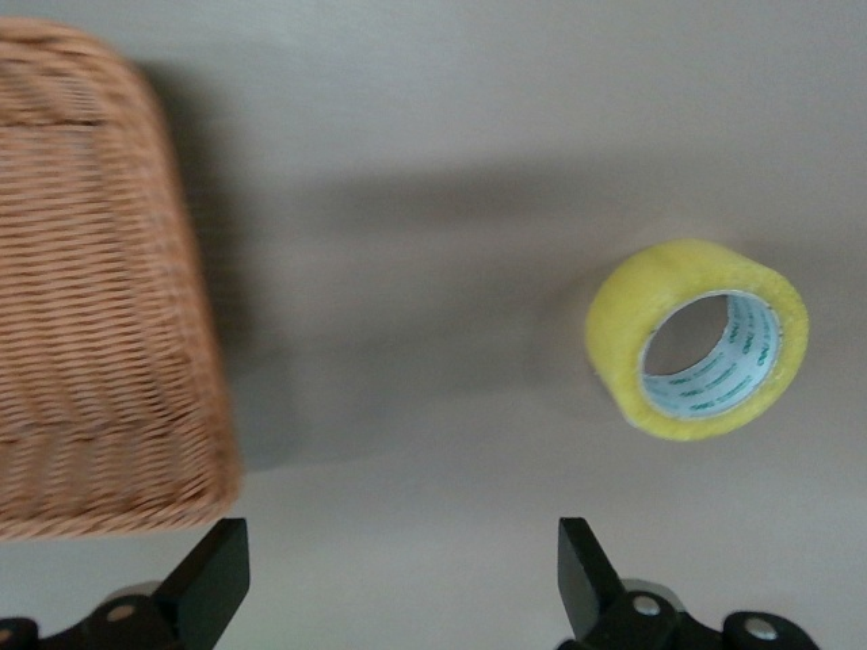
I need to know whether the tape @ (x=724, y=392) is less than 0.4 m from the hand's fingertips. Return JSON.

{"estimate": true}

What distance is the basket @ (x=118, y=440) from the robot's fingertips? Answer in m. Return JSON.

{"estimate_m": 0.237}

